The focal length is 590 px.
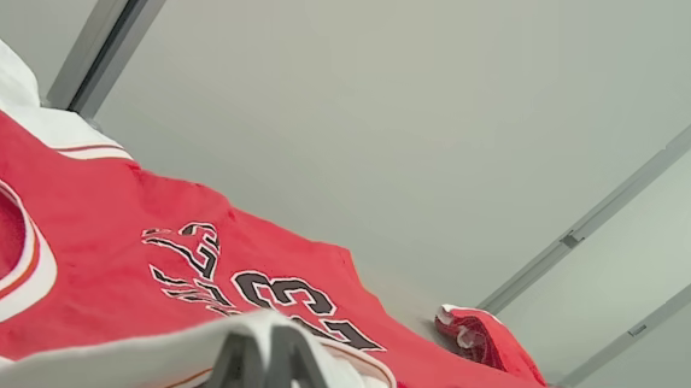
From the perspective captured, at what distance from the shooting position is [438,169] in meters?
1.072

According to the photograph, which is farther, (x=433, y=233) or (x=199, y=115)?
(x=433, y=233)

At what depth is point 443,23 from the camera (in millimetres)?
905

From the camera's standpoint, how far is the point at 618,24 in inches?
41.29

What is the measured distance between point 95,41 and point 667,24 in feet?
2.993

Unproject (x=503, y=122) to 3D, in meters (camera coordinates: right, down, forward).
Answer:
(0.264, -0.116, 1.070)

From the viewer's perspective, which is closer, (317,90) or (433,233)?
(317,90)

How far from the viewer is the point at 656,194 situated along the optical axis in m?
1.330

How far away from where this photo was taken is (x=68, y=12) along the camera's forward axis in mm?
678

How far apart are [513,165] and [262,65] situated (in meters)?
0.537

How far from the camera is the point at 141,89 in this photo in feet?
2.520

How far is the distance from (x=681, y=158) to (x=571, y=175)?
0.894ft

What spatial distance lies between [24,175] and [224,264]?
5.58 inches

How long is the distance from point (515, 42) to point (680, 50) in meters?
0.358

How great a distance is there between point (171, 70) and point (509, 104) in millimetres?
564

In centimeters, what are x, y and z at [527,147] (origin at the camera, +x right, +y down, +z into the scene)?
(32.4, -7.8, 113.0)

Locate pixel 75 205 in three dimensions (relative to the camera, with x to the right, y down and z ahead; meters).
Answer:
(-0.154, 0.006, 0.330)

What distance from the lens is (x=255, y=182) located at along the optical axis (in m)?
0.923

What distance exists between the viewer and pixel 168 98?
79.0 cm

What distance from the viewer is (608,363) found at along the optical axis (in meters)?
1.361
